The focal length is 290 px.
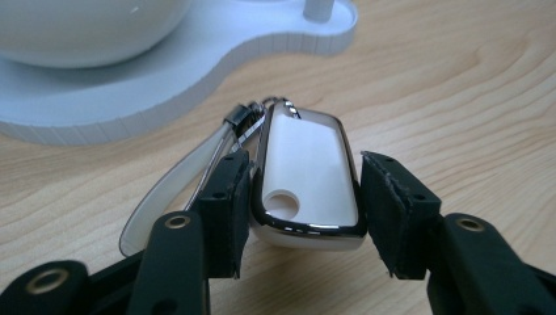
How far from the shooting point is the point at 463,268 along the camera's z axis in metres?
0.054

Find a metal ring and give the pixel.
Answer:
(245, 121)

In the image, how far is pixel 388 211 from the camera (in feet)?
0.260

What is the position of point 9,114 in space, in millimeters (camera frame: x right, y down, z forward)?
(-135, -22, 142)

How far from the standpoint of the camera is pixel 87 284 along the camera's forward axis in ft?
0.179

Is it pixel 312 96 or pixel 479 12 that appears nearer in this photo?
pixel 312 96

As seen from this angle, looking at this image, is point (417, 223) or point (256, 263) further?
point (256, 263)

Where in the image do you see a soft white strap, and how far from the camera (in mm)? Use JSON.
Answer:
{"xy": [169, 190], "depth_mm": 138}

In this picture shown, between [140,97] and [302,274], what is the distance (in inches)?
4.80

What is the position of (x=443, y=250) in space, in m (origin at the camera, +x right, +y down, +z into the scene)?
(0.037, 0.021, 0.063)

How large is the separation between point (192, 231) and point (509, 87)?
230 mm

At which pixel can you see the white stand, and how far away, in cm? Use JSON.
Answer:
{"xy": [164, 84], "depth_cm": 15.9}

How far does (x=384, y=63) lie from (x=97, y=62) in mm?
177

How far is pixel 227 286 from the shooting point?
0.117m

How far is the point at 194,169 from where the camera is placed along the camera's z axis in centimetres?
14.5

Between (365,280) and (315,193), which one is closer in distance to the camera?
(315,193)

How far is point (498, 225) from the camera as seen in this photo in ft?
0.454

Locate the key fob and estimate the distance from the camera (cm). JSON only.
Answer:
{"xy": [308, 177], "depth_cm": 9.7}

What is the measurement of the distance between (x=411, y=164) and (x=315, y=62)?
0.094 m

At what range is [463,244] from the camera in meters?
0.059

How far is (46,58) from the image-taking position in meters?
0.129
